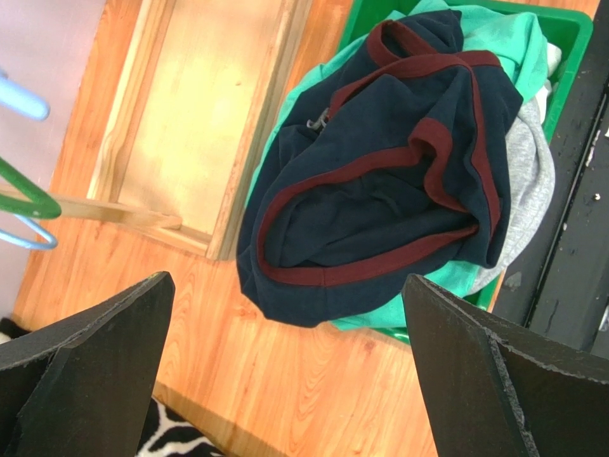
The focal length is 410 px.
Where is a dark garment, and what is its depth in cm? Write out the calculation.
Location: (378, 204)
Endpoints: (245, 215), (516, 114)
Span in the image = sqrt((516 - 245)**2 + (215 - 114)**2) = 289 px
Real span ~ 27.4 cm
Depth = focal length * real span / span in the image = 410 * 27.4 / 289 = 38.9 cm
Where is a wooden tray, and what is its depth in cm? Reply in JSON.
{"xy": [212, 48], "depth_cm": 60.5}
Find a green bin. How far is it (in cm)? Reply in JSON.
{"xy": [567, 26], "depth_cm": 40.9}
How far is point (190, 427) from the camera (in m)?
0.547
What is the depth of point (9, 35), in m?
0.573
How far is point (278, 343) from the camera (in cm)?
54.8
